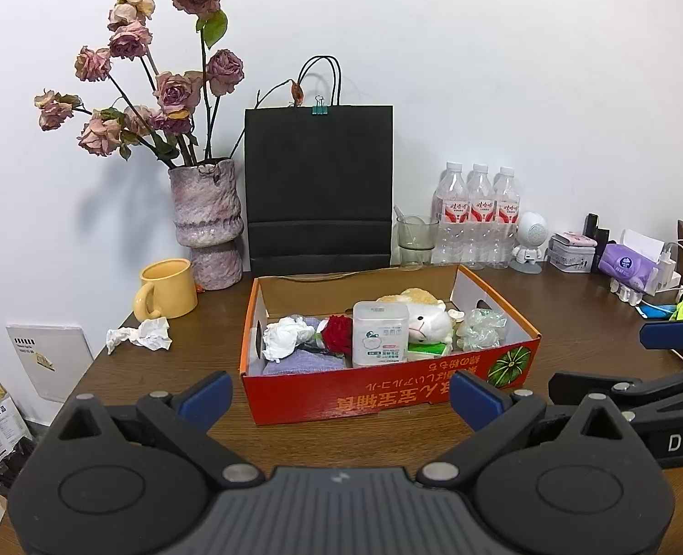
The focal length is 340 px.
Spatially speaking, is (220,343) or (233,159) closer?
(220,343)

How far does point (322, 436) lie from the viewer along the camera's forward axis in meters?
0.318

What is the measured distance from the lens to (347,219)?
0.591 metres

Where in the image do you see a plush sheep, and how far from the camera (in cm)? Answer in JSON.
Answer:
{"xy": [427, 321], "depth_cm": 39.3}

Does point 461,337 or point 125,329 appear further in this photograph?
point 125,329

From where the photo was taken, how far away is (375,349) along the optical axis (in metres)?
0.382

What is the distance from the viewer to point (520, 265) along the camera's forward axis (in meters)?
0.712

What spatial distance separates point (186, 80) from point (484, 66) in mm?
579

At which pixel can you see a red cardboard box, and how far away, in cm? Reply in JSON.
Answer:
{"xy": [388, 394], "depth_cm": 33.1}

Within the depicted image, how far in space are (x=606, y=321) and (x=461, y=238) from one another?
0.349m

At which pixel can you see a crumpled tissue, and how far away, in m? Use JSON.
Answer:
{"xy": [284, 337], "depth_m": 0.416}

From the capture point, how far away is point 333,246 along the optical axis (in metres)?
0.608

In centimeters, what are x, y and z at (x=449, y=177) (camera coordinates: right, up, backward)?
(22.0, 20.5, -65.4)

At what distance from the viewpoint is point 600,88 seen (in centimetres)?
57.8

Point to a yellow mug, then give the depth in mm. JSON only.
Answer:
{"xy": [166, 289], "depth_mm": 510}

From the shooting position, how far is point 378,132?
53.3cm

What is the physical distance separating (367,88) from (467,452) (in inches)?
26.67

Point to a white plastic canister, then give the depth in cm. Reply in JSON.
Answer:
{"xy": [379, 333], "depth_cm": 37.4}

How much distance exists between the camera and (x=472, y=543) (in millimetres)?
38

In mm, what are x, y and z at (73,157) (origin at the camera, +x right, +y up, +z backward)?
(-642, 296, -594)

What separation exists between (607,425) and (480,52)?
0.754 meters

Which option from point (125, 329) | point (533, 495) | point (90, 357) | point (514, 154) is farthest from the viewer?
point (90, 357)

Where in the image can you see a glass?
[415, 239]
